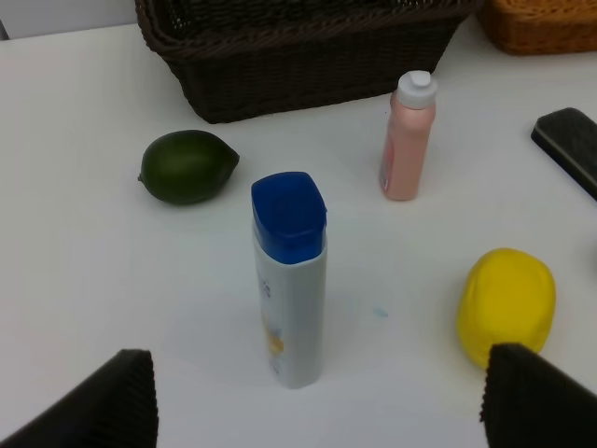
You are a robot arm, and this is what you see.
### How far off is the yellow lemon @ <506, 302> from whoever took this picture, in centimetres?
36.2cm

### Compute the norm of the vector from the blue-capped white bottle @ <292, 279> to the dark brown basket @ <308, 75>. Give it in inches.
11.5in

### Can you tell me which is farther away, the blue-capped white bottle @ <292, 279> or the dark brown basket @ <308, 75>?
the dark brown basket

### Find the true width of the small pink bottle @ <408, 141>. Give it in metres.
0.032m

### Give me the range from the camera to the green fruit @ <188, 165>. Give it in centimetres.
44.7cm

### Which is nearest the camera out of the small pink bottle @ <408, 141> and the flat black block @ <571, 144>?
the small pink bottle

